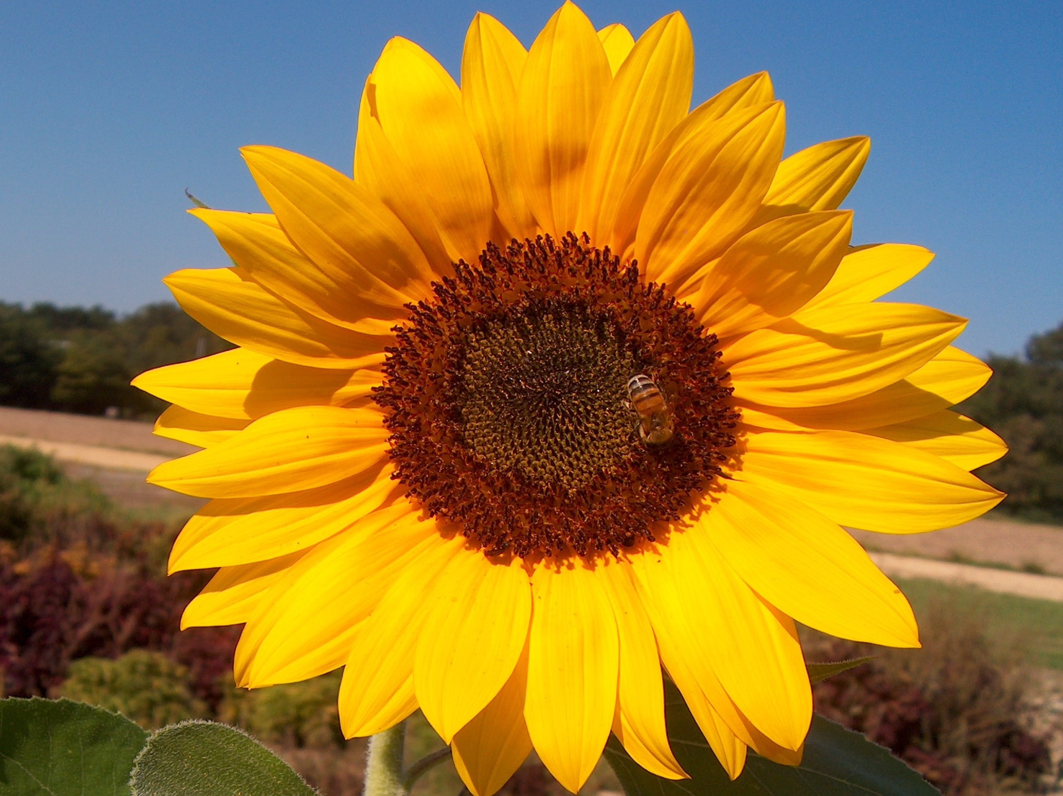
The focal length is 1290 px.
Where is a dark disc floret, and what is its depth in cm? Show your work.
Location: (553, 402)
Endpoints: (384, 370), (731, 428)
Size in the image = sqrt((731 - 384)^2 + (428 - 370)^2) = 352 px
Actual size ≈ 6.9 cm
Depth = focal length * actual size / size in the image = 1290 * 6.9 / 352 = 25.3 cm
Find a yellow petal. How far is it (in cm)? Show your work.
Location: (866, 480)
Endpoints: (743, 454), (996, 503)
Size in the image = sqrt((996 - 743)^2 + (503 - 454)^2) = 258 px
Actual size ≈ 4.4 cm
Depth = focal length * actual size / size in the image = 1290 * 4.4 / 258 = 22.0 cm
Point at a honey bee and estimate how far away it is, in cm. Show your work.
Location: (651, 410)
Endpoints: (637, 374), (662, 444)
Size in the image = sqrt((662 - 637)^2 + (444 - 374)^2) = 74 px
Actual size ≈ 1.4 cm
Depth = focal length * actual size / size in the image = 1290 * 1.4 / 74 = 24.4 cm
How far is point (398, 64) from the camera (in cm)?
22.8
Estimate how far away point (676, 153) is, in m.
0.22
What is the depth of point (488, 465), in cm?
25.9
